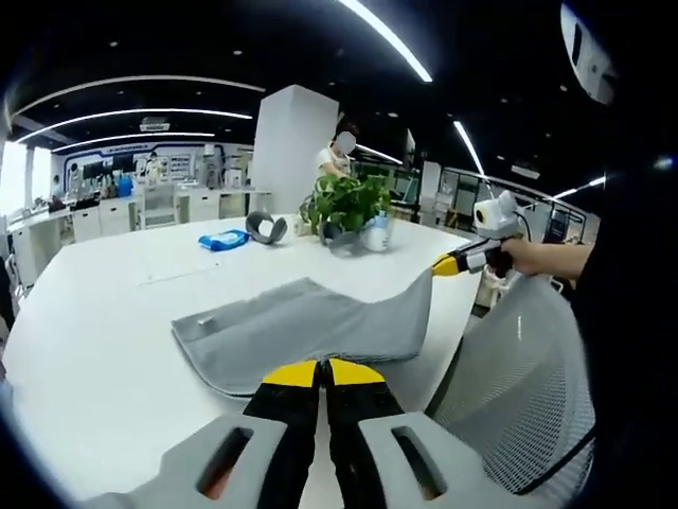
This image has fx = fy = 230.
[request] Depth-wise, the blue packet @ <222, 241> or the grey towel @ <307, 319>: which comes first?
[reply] grey towel
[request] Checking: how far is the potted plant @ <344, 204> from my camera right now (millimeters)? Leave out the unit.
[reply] 828
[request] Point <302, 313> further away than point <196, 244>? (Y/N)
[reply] N
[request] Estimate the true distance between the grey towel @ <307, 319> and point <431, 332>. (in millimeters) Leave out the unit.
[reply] 247
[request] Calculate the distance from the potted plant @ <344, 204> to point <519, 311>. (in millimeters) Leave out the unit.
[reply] 688
